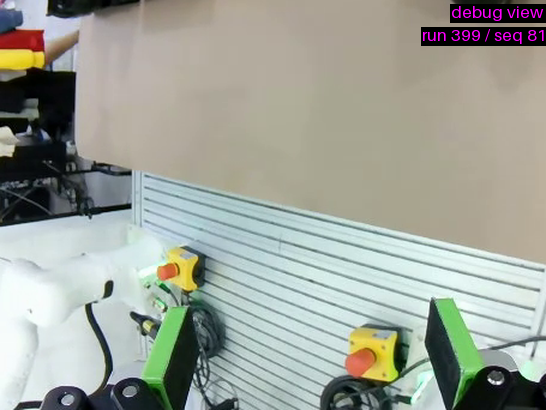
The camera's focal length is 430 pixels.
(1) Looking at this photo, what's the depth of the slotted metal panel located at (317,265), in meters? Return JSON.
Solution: {"answer_m": 0.782}
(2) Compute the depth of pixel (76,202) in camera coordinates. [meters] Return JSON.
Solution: {"answer_m": 3.216}
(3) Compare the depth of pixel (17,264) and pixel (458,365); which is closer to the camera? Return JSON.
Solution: {"answer": "pixel (458,365)"}
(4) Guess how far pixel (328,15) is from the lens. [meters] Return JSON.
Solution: {"answer_m": 0.538}
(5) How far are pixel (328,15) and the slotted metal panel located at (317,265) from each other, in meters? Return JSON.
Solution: {"answer_m": 0.437}
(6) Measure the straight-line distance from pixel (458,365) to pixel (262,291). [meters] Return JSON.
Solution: {"answer_m": 0.798}
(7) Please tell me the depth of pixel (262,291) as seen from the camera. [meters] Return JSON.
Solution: {"answer_m": 0.884}
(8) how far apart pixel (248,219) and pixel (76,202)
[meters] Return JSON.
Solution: {"answer_m": 2.783}
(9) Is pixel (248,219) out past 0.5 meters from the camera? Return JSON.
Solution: {"answer": true}
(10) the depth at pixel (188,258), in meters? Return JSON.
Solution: {"answer_m": 0.960}
